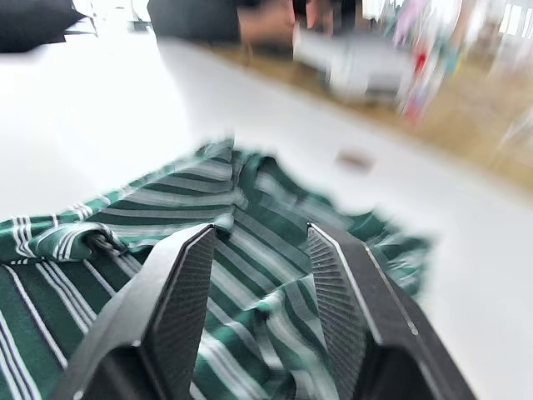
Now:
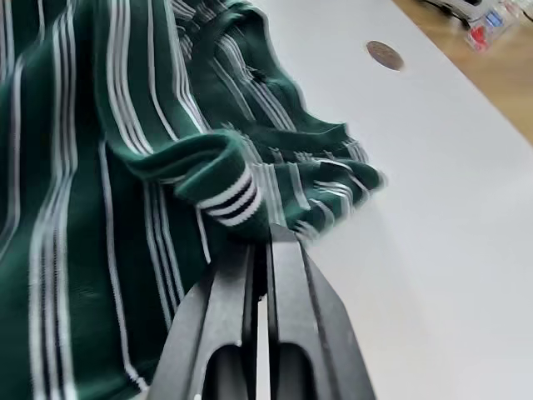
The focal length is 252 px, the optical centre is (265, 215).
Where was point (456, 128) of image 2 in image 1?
[436, 204]
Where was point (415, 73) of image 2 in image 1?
[380, 167]
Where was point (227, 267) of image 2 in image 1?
on the gripper
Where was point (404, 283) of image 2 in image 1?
out of view
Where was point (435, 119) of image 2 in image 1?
[416, 203]
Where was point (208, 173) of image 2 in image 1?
moved
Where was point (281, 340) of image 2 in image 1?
on the gripper
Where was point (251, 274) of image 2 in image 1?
on the gripper
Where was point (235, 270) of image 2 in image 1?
on the gripper
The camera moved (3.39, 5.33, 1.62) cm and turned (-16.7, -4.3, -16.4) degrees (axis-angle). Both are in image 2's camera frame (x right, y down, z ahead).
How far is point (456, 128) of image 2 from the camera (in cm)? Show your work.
Match in image 1: (436, 204)
Lens distortion: small
With the camera's turn undone = (436, 204) rotated by (16.7, 4.3, 16.4) degrees = (477, 183)
Disparity in y = 183 - 128 = 55 px
Pixels from centre = 183 - 215 = -32 px
Depth = (focal length × move down - pixels from centre × move ahead) / disparity = (252 × 5.33 - (-32) × 1.62) / 55 = (1343.16 - (-51.84)) / 55 = 1395 / 55 = 25.4 cm
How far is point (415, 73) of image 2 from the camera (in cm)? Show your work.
Match in image 1: (380, 167)
Lens distortion: small
With the camera's turn undone = (380, 167) rotated by (16.7, 4.3, 16.4) degrees = (436, 125)
Disparity in y = 125 - 73 = 52 px
Pixels from centre = 125 - 215 = -90 px
Depth = (focal length × move down - pixels from centre × move ahead) / disparity = (252 × 5.33 - (-90) × 1.62) / 52 = (1343.16 - (-145.8)) / 52 = 1488.96 / 52 = 28.6 cm
